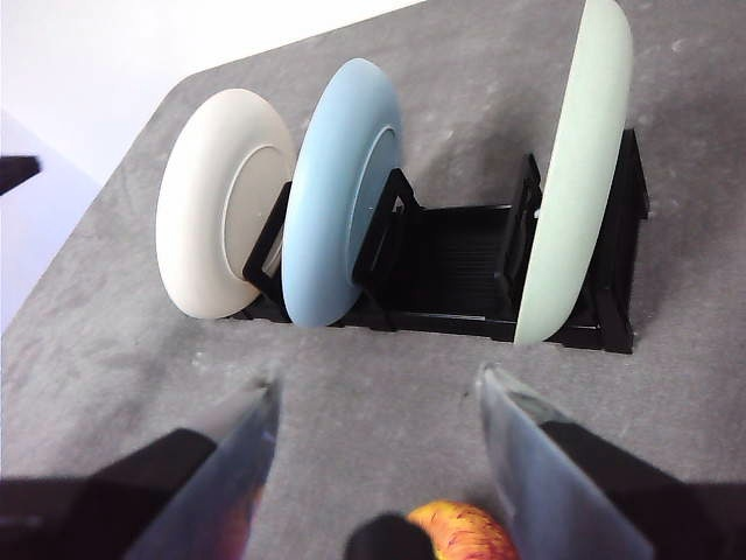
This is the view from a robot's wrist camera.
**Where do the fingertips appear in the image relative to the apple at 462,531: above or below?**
above

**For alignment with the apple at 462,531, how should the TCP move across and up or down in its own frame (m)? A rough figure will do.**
right 0.04 m and down 0.14 m

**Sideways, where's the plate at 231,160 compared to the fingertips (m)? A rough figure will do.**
left 0.12 m

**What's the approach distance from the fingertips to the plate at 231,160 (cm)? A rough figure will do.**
31 cm

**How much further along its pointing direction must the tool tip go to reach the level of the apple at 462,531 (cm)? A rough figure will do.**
8 cm

